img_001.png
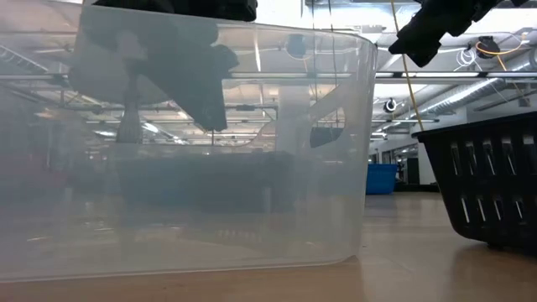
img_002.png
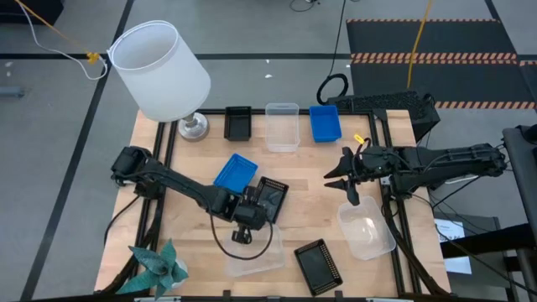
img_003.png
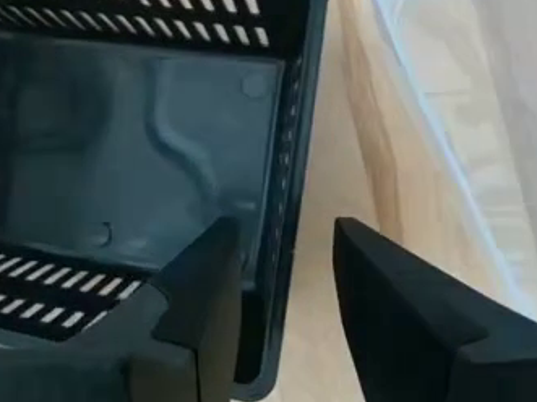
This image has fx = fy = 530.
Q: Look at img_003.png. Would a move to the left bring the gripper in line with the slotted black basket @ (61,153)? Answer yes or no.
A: Yes.
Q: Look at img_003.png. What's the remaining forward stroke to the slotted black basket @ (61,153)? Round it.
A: Projected onto the approach axis, the distance from the fingertips to the slotted black basket @ (61,153) comes to 9 centimeters.
